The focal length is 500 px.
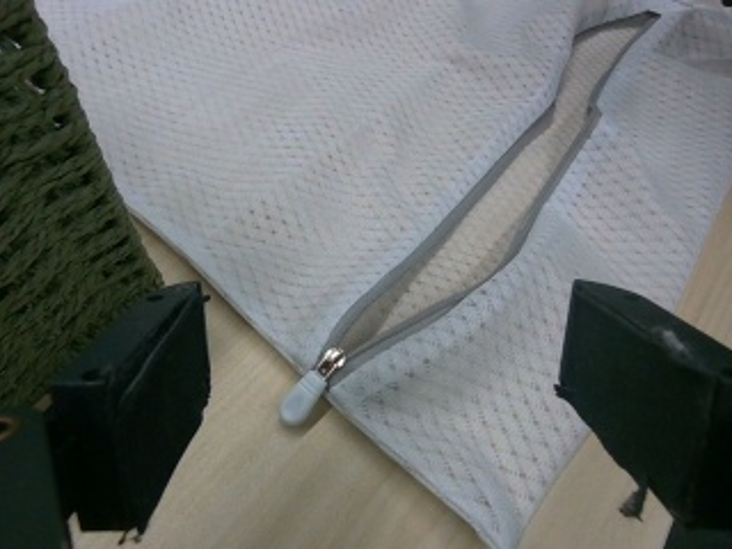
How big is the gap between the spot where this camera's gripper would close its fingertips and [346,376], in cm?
6.9

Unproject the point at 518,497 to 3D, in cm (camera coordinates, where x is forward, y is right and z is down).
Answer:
(16.5, 5.0, 7.3)

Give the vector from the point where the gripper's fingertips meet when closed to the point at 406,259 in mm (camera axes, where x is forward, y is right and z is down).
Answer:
(98, 11, -14)

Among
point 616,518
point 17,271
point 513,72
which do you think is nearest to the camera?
point 17,271

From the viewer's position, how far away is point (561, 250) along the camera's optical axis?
21.8cm

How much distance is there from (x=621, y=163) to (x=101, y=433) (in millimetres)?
254

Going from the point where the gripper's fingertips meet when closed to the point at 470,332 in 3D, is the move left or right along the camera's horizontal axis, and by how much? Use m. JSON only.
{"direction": "right", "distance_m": 0.033}

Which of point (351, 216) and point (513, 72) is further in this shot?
point (513, 72)

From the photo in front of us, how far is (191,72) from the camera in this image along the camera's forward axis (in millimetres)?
269

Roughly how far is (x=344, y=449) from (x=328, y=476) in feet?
0.034

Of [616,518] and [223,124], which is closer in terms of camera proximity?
[616,518]

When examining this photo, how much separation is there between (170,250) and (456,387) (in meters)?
0.127

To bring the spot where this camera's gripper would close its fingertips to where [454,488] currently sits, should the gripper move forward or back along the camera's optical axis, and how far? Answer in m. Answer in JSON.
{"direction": "forward", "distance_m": 0.047}

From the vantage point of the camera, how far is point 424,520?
158mm

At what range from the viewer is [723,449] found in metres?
0.067

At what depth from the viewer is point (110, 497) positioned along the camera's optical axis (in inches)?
2.60

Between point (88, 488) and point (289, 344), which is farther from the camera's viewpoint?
point (289, 344)

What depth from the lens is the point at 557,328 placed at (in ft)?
0.652

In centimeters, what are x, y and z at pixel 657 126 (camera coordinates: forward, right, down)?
(27.6, 15.9, -8.1)

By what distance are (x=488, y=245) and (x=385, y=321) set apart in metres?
0.063

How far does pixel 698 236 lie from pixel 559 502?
153mm

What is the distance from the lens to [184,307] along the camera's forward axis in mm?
88

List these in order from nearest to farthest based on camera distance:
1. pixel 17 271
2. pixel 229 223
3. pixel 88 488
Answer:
1. pixel 88 488
2. pixel 17 271
3. pixel 229 223

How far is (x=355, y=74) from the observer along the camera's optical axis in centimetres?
28.2

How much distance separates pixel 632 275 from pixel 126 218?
0.207 metres

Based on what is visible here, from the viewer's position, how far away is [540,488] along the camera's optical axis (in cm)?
16.8

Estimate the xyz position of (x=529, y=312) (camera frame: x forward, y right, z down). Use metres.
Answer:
(0.197, 0.064, 0.015)
